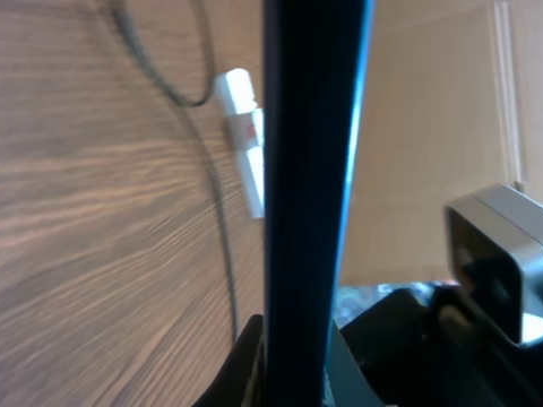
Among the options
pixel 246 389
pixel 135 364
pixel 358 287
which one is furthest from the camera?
pixel 358 287

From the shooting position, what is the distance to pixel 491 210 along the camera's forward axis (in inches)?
5.05

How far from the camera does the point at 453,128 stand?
31.61 inches

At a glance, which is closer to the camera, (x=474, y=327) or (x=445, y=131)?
(x=474, y=327)

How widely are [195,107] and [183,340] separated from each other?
10.05 inches

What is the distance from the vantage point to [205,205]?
0.422 metres

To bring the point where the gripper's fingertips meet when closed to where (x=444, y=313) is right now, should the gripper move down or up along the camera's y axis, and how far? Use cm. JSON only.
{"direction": "down", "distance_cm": 1.9}

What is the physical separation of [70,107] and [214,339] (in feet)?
0.879

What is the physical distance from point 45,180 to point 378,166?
0.756 metres

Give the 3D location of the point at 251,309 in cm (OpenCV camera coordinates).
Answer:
(-2.6, 14.1, 49.1)

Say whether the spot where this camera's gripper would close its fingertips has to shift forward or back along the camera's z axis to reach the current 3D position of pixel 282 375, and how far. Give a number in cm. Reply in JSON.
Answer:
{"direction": "back", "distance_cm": 3.5}

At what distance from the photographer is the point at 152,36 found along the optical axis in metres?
0.374

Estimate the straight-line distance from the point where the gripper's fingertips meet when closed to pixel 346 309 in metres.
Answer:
0.953

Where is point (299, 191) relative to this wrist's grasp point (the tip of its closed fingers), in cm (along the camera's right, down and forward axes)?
(0.3, -3.5, -4.6)

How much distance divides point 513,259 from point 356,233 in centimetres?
84.1

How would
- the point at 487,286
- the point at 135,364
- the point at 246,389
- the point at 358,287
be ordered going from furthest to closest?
1. the point at 358,287
2. the point at 135,364
3. the point at 487,286
4. the point at 246,389

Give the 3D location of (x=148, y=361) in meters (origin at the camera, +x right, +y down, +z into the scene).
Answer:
(-0.102, 0.131, 0.305)

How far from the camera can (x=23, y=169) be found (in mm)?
230

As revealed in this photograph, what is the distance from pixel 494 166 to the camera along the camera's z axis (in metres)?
0.793

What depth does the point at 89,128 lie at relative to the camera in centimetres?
28.3

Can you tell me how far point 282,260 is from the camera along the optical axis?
0.054 m

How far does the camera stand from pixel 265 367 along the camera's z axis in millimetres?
63

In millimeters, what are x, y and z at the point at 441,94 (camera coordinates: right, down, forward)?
(373, -239, 794)

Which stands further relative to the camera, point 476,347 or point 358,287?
point 358,287

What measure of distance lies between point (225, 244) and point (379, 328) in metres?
0.292

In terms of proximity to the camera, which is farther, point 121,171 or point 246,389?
point 121,171
